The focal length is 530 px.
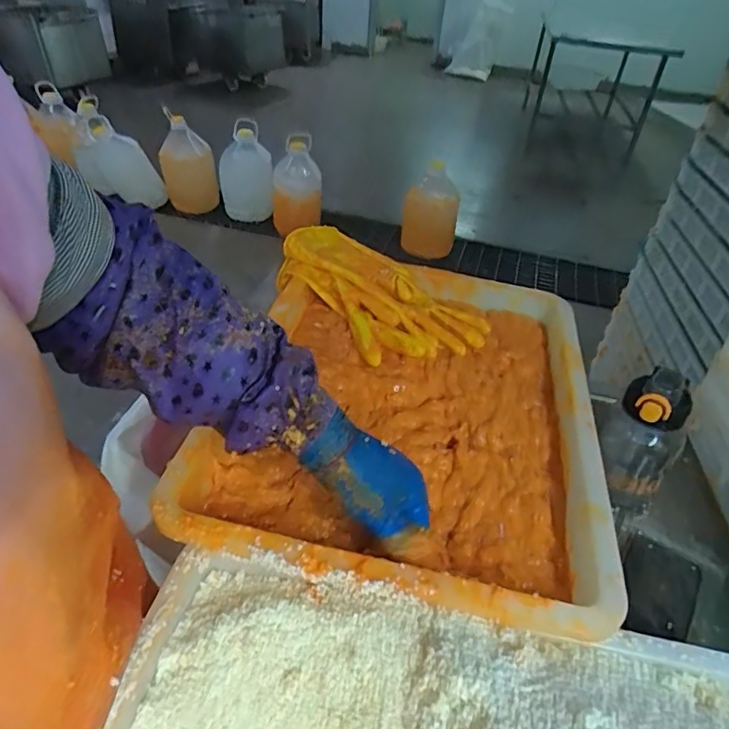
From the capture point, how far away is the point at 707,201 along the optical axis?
5.197 ft

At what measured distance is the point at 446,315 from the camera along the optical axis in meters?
0.795

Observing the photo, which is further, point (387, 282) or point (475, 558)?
point (387, 282)

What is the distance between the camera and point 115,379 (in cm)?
42.9

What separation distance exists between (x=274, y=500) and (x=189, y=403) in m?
0.154

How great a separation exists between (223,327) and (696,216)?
5.529 ft

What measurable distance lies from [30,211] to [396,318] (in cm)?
51.3

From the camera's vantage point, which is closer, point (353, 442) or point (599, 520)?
point (353, 442)

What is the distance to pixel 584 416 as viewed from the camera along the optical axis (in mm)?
644

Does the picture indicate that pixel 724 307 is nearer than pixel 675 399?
No

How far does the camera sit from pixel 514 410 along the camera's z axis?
0.649 meters

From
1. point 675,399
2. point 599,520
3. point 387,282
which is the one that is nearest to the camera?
point 599,520

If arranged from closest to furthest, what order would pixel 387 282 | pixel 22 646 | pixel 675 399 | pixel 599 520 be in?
pixel 22 646 < pixel 599 520 < pixel 675 399 < pixel 387 282

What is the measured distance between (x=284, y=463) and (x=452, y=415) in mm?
216

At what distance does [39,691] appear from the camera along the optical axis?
0.237 meters

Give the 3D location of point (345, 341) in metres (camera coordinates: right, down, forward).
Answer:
(-0.026, -0.032, 0.746)

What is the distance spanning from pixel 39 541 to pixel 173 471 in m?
0.230

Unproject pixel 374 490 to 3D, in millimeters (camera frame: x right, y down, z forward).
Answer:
(8, 99, 418)

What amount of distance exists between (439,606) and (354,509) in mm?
97

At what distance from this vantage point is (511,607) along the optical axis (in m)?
0.403

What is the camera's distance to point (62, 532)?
275mm

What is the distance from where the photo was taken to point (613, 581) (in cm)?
42.9

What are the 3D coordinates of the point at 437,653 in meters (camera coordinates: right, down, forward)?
(0.050, 0.198, 0.365)
